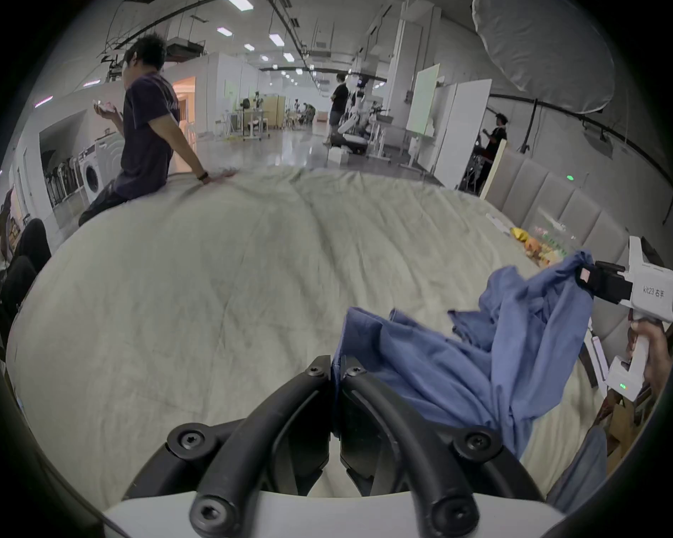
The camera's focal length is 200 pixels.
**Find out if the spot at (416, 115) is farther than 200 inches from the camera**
no

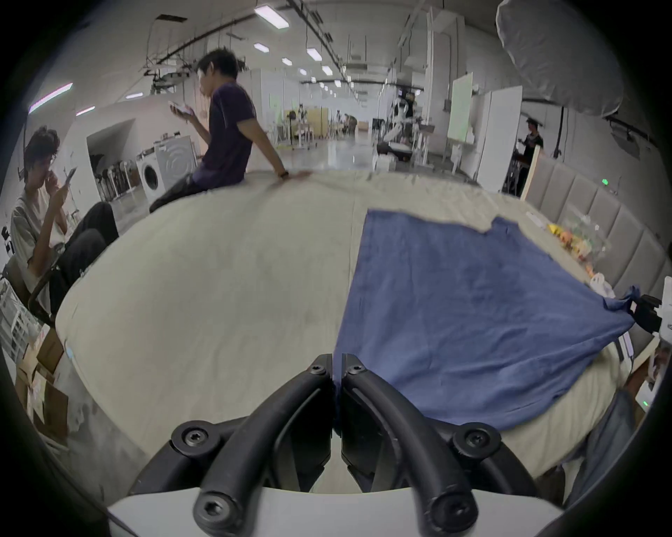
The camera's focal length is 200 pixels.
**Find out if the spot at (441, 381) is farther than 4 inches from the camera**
yes

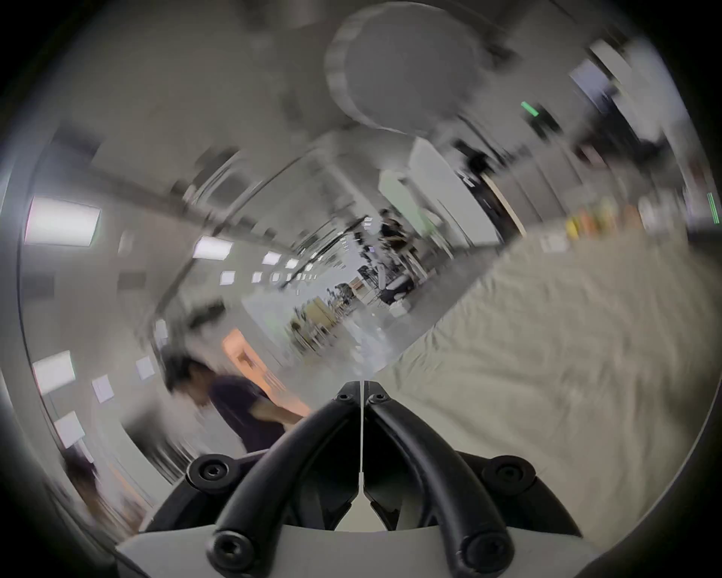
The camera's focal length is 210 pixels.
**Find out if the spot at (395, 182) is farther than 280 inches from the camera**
no

